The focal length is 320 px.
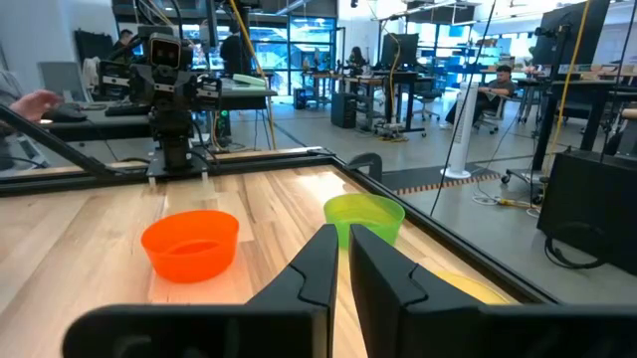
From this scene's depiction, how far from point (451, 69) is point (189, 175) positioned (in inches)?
197.15

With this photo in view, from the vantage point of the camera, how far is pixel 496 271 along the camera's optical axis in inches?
15.44

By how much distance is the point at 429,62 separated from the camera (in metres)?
4.930

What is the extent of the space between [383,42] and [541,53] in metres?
2.179

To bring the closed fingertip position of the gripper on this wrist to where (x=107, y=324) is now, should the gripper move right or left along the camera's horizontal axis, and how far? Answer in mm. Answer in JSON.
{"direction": "left", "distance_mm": 33}

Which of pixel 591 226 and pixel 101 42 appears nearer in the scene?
pixel 591 226

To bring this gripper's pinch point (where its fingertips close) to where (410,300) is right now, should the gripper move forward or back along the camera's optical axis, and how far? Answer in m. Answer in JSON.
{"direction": "back", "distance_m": 0.048}

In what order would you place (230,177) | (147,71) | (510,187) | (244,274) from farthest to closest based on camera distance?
(510,187), (230,177), (147,71), (244,274)

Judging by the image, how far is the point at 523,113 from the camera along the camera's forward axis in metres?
4.698

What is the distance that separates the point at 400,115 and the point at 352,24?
5.911 ft

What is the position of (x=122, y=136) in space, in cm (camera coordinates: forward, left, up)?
(106.3, 64.2, 15.0)

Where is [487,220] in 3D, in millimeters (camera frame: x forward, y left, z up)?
(2298, -1219, -275)

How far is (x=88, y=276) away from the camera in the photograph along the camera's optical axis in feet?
1.275

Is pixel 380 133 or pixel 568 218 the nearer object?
pixel 568 218

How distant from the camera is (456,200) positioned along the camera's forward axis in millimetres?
2603

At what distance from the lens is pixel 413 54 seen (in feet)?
13.473

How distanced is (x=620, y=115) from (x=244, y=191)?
2731mm

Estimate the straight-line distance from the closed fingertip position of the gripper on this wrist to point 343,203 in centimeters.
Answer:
40.7

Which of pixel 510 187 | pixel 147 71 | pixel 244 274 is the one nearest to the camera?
pixel 244 274

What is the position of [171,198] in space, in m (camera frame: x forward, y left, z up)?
(0.612, 0.276, -0.031)

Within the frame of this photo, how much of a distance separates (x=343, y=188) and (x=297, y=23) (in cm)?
515.7

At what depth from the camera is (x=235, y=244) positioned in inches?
16.60

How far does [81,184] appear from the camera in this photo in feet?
2.117

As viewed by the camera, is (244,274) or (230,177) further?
(230,177)

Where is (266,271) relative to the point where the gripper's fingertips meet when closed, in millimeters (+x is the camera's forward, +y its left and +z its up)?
(295, 74, -94)

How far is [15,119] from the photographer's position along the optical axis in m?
0.593

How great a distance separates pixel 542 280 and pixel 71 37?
18.590 feet
